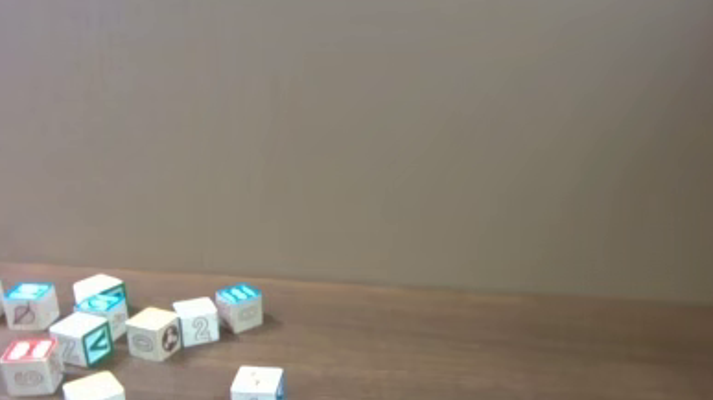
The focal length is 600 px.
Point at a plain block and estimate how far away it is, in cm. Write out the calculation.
Location: (196, 310)
Endpoints: (193, 299), (204, 344)
Size in pixels = sqrt((204 - 193)^2 + (344 - 299)^2) = 46 px
Physical size: about 3.9 cm
Distance = focal length * physical size / size in pixels = 600 * 3.9 / 46 = 50.9 cm
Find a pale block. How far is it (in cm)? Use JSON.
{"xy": [94, 393], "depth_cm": 38.3}
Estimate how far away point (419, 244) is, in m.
0.625
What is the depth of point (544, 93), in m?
0.560
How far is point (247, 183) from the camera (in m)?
0.600
